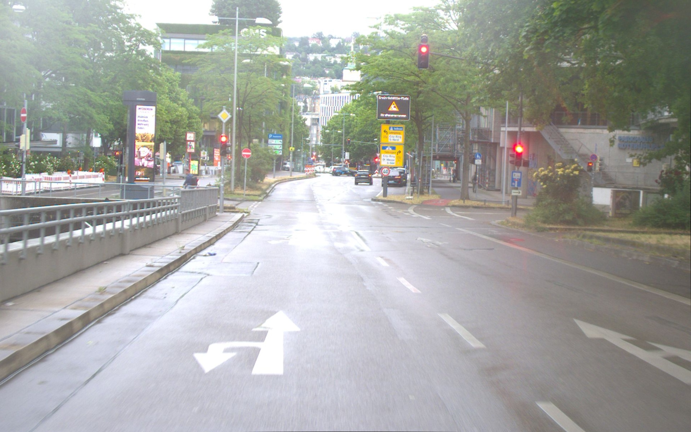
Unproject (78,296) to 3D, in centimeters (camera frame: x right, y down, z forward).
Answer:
(-298, 95, 1388)

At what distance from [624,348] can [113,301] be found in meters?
5.81

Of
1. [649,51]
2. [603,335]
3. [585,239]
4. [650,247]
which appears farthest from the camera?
[649,51]

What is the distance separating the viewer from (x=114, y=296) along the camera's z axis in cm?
1430

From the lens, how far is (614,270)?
885 inches

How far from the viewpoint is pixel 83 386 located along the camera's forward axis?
29.2 feet

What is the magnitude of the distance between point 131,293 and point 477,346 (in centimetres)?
560

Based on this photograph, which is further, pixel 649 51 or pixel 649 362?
pixel 649 51

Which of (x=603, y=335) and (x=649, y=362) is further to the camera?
(x=603, y=335)

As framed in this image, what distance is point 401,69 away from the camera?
71381 mm

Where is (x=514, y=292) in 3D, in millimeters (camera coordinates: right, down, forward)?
(2415, 1134, 17397)

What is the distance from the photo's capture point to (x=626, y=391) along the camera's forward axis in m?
9.10

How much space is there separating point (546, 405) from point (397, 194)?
67829 millimetres

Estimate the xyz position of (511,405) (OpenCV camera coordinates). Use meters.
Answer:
(1.14, 1.30, 8.34)

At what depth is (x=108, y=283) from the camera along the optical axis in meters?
15.1

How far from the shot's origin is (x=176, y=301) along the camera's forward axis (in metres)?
15.3

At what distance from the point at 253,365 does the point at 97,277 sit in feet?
23.2

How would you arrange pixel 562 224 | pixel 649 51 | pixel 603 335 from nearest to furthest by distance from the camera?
pixel 603 335
pixel 562 224
pixel 649 51

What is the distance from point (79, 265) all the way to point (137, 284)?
1674mm

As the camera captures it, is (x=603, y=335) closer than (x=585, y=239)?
Yes

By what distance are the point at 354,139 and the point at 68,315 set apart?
66.9m

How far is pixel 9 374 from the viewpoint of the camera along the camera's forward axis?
369 inches

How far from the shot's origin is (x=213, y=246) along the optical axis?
90.1 ft
